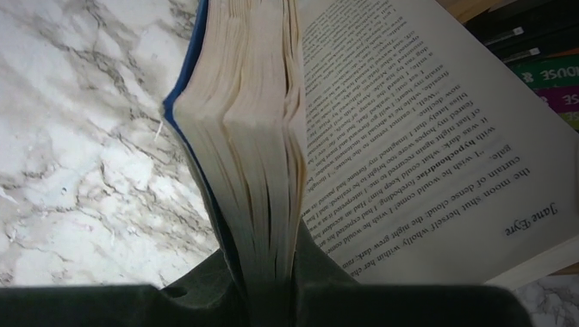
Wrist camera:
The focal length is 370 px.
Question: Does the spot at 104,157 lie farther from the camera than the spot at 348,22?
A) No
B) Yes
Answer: B

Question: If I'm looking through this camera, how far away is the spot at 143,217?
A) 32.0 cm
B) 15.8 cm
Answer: A

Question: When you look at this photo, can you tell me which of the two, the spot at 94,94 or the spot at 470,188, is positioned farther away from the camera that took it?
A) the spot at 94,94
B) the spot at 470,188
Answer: A

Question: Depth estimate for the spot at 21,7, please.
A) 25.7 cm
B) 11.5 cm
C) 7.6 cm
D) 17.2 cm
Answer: A

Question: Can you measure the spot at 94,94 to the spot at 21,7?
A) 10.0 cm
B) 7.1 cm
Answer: B

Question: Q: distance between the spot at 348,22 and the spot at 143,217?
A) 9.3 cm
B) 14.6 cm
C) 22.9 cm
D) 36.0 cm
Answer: C

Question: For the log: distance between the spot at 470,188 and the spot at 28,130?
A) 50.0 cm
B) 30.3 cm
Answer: B

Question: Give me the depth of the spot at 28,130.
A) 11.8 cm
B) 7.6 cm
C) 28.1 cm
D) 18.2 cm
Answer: C

